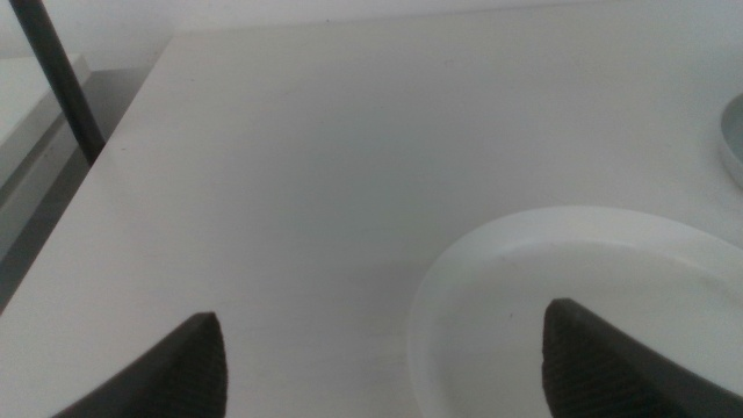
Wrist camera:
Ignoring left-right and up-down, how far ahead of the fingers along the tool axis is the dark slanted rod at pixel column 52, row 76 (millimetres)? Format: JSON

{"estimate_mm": 280}

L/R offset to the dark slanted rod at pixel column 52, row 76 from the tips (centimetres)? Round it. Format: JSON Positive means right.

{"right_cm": -23}

